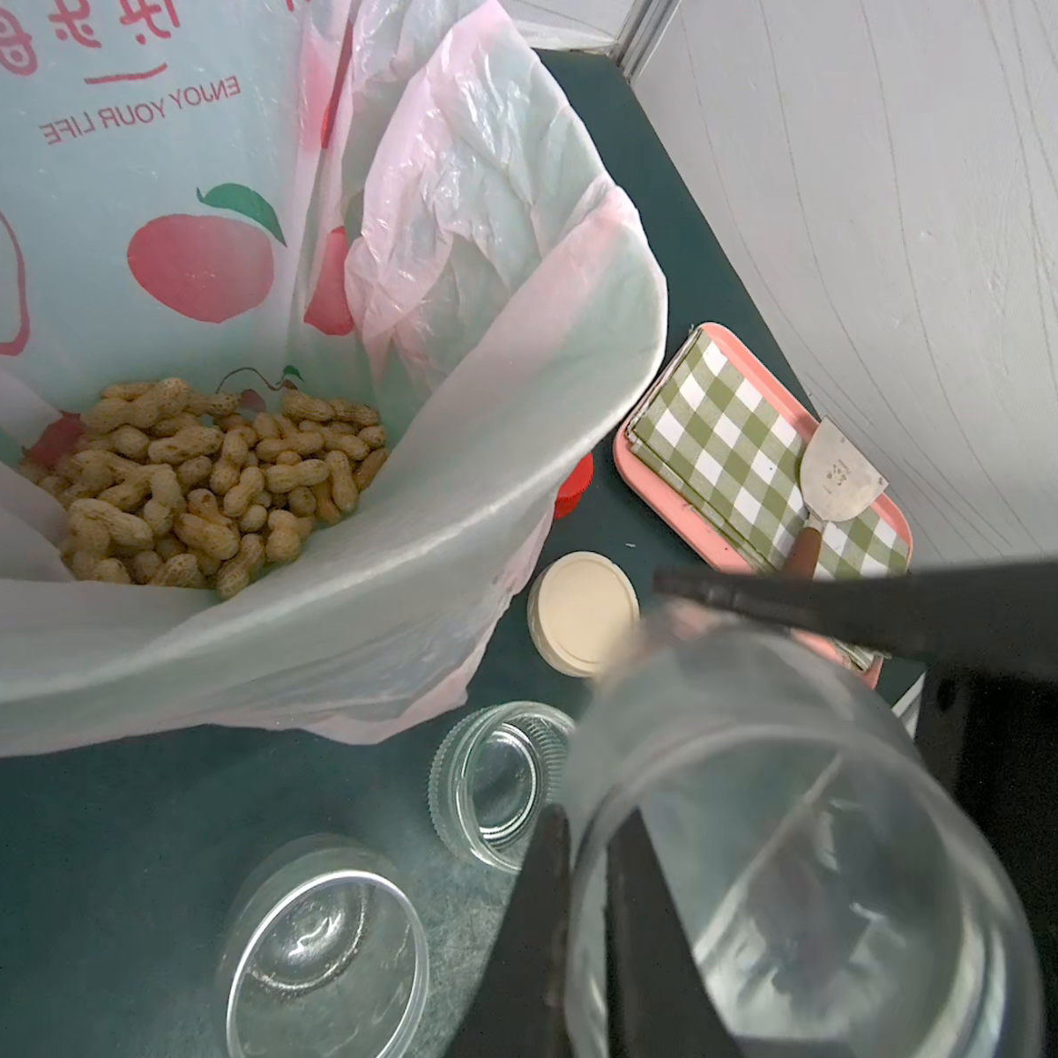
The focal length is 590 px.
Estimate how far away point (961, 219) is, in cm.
53.1
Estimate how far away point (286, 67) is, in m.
0.221
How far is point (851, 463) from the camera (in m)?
0.583
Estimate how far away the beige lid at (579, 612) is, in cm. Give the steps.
Actual size: about 8.2 cm
Edge pixels: (550, 665), (609, 559)
Size in the image = sqrt((609 - 550)^2 + (665 - 559)^2) = 121 px
Distance from the camera = focal length * actual size / size in the image = 590 * 8.2 / 121 = 40.0 cm
